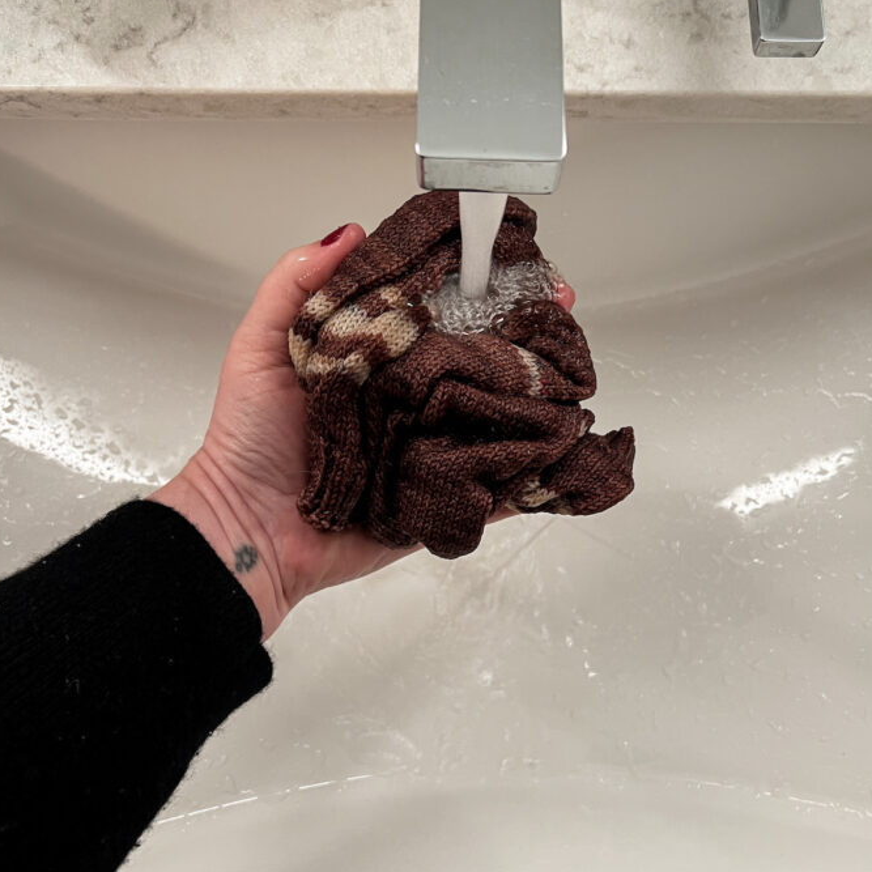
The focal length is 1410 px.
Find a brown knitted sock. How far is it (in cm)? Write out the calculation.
Location: (445, 395)
Edges: (343, 263), (552, 513)
Apparent span = sqrt((552 - 343)^2 + (513 - 263)^2) = 326 px
Physical span: about 11.9 cm
Distance = focal length * physical span / apparent span = 1410 * 11.9 / 326 = 51.5 cm
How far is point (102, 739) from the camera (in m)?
0.504
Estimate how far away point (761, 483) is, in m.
0.727
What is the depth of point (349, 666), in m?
0.715
